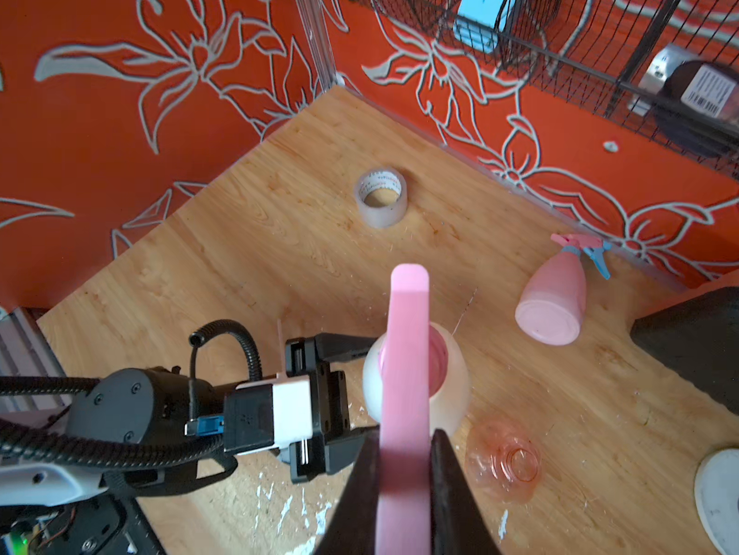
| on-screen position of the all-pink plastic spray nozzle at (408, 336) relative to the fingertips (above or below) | above |
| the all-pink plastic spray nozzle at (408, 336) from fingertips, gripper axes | 0 cm left, 3 cm up and 2 cm forward |
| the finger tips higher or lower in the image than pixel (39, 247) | lower |
